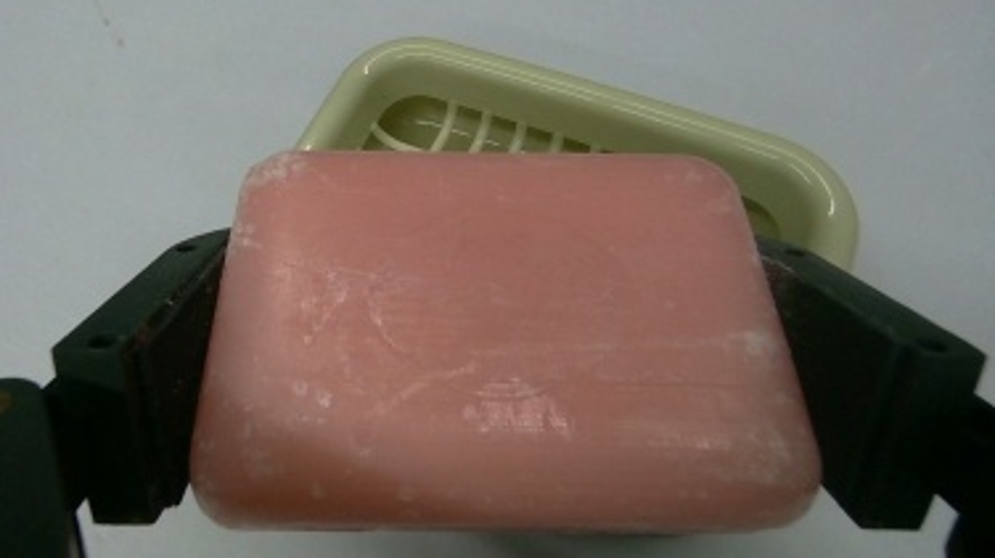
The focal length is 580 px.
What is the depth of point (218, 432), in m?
0.07
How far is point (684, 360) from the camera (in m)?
0.07
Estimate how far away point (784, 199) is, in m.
0.13
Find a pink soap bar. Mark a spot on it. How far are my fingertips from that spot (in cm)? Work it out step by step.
Where the fingertips would meet: at (478, 273), depth ≈ 11.2 cm
Pink soap bar: at (501, 363), depth ≈ 6.9 cm
Ahead = object depth − fingertip depth = 6.9 − 11.2 = -4.3 cm
Right of the fingertips ≈ -0.1 cm
Down from the fingertips ≈ 0.8 cm
Total distance = √(ahead² + right² + down²) = √((-4.3)² + (-0.1)² + 0.8²) = 4.4 cm
